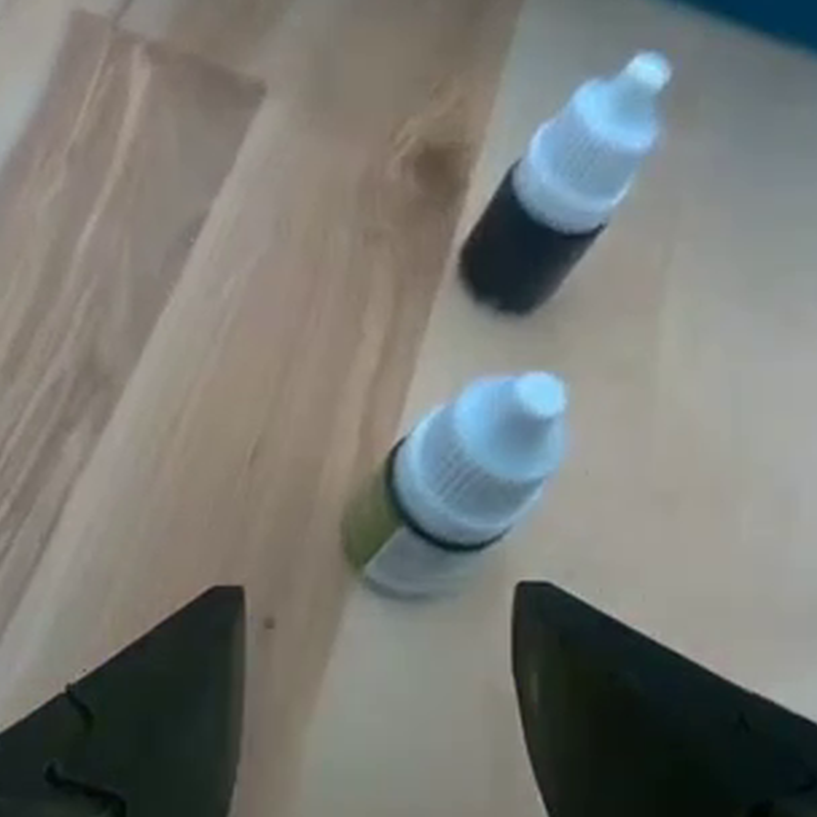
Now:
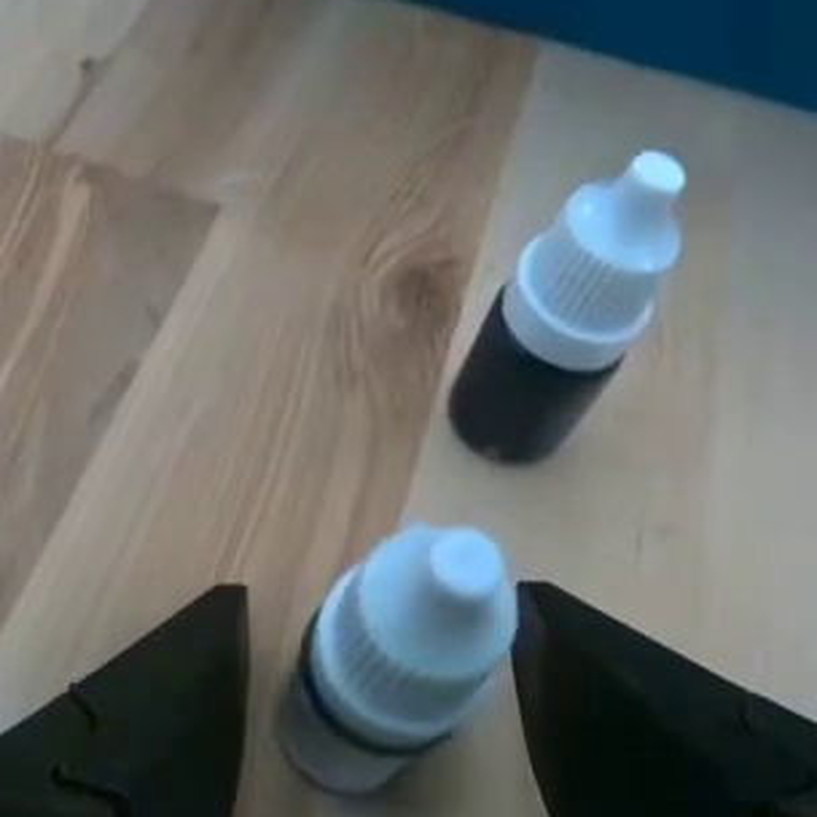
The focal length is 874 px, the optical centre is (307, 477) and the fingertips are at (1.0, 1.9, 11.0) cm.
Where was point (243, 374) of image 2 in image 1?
[291, 230]
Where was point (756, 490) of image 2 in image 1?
[698, 343]
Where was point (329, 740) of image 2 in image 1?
[400, 540]
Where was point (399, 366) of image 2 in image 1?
[416, 229]
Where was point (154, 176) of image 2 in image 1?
[208, 54]
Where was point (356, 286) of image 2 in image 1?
[382, 160]
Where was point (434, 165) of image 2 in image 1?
[449, 58]
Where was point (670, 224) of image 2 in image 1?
[652, 114]
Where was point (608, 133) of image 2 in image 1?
[594, 39]
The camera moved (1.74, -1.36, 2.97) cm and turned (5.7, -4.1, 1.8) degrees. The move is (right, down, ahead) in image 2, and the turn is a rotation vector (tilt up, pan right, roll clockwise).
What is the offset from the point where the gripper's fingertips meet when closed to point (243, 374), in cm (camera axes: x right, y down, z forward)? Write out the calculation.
In image 1: (291, 230)
Lens distortion: small
Corrected for the turn = (291, 230) rotated by (-5.7, 4.1, -1.8) degrees = (347, 321)
Disparity in x = 347 - 243 = 104 px
Pixels from centre = 347 - 307 = 40 px
Depth = (focal length · move right - pixels from centre · move ahead) / disparity = (874 · 1.74 - 40 · 2.97) / 104 = (1520.76 - 118.8) / 104 = 1401.96 / 104 = 13.5 cm
Right of the camera = (x - centre x) · depth / focal length = (243 - 307) · 13.5 / 874 = -1.0 cm
Down from the camera = (y - centre y) · depth / focal length = (374 - 477) · 13.5 / 874 = -1.6 cm
From the fingertips = (right, down, depth) - fingertips = (-1.0, -1.6, 13.5) - (1.0, 1.9, 11.0) = (-2.0, -3.5, 2.5) cm
Would closing now pinch that exact spot? no
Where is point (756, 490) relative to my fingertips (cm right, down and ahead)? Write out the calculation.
In image 1: (698, 343)
Lens distortion: small
Corrected for the turn = (698, 343) rotated by (-5.7, 4.1, -1.8) degrees = (768, 414)
Disparity in y = 414 - 490 = -76 px
Pixels from centre = 414 - 477 = -63 px
Depth = (focal length · move down - pixels from centre · move ahead) / disparity = (874 · (-1.36) - (-63) · 2.97) / (-76) = (-1188.64 - (-187.11)) / (-76) = -1001.53 / (-76) = 13.2 cm
Right of the camera = (x - centre x) · depth / focal length = (756 - 307) · 13.2 / 874 = 6.8 cm
Down from the camera = (y - centre y) · depth / focal length = (490 - 477) · 13.2 / 874 = 0.2 cm
From the fingertips = (right, down, depth) - fingertips = (6.8, 0.2, 13.2) - (1.0, 1.9, 11.0) = (5.8, -1.7, 2.2) cm
Would closing now pinch that exact spot? no
